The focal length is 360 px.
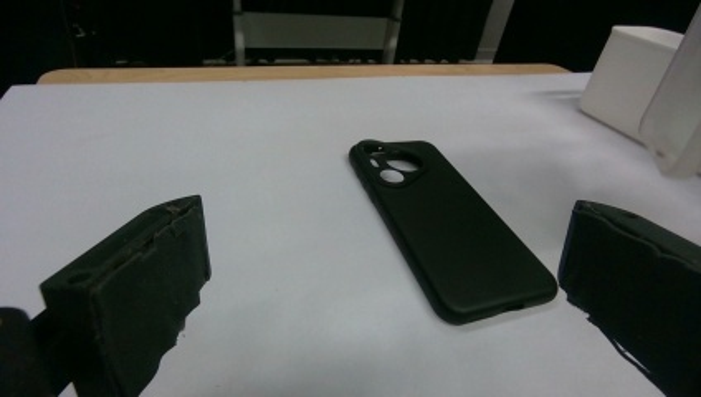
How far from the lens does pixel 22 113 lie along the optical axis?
28.1 cm

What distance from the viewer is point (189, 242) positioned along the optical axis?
0.08 m

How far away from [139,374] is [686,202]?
0.41m

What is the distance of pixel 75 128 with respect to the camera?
0.27m

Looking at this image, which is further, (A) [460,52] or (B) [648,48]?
(A) [460,52]

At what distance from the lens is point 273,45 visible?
165.9cm

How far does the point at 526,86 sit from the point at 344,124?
0.31 metres

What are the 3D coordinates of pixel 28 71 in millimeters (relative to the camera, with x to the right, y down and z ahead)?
(-976, -385, 1085)

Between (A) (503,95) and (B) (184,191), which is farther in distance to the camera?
(A) (503,95)

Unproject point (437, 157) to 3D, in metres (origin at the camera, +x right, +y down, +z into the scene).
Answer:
(0.071, -0.032, 0.287)

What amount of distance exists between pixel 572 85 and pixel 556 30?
3.197ft

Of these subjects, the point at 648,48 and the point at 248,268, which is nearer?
the point at 248,268

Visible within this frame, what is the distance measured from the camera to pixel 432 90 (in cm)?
43.4

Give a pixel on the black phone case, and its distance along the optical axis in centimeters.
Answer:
(452, 232), 22.0 centimeters

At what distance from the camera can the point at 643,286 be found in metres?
0.06

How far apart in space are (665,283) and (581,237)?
19 mm

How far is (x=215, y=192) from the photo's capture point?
23.7 cm

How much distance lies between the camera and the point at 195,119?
0.31 metres
